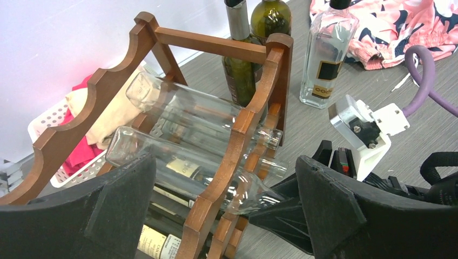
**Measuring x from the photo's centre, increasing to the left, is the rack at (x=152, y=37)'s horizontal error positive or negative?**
positive

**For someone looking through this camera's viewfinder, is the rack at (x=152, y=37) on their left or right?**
left

